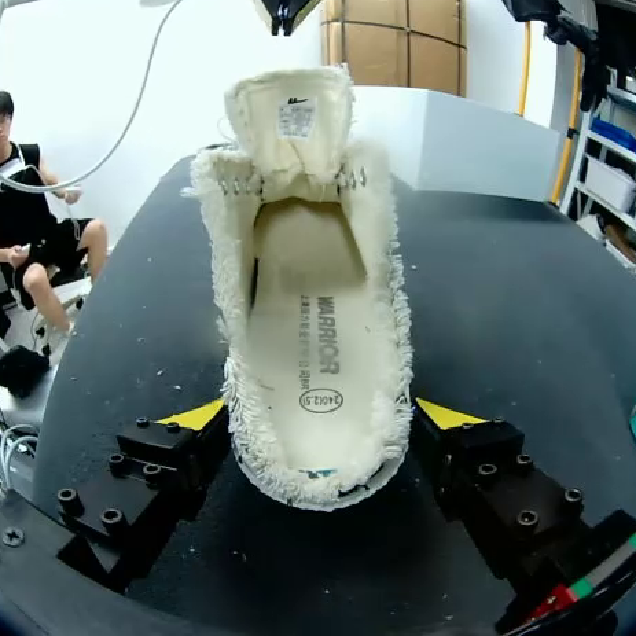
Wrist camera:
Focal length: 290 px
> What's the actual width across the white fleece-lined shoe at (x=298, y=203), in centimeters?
6.8
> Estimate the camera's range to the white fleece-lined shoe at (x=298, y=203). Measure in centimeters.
15.5
